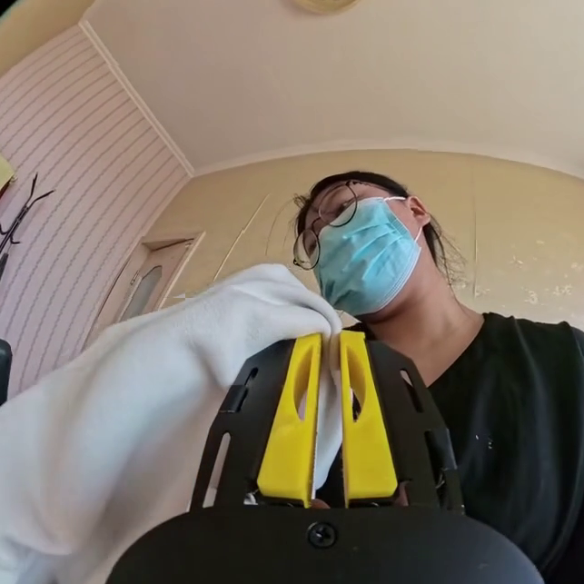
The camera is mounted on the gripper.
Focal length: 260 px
### I'm trying to tell which is farther from the camera, the surface at (152, 145) or the surface at (366, 535).
a: the surface at (152, 145) b: the surface at (366, 535)
a

### Please determine how far apart the surface at (273, 376) and the surface at (177, 207) are.
a: 5424mm b: 2673mm c: 1317mm d: 649mm
b

### Please tell me whether the surface at (273, 376) or the surface at (271, 448) is farther from the camera.
a: the surface at (273, 376) b: the surface at (271, 448)
a

### Report the depth difference of the surface at (142, 155) with respect to the surface at (361, 350).
a: 3912mm b: 1010mm c: 513mm d: 1987mm
d

### The surface at (177, 207): more than 5000mm from the lens or not?
a: No b: Yes
a

### From the surface at (361, 350), how far is the surface at (271, 448)?
a: 95mm b: 162mm c: 56mm
c

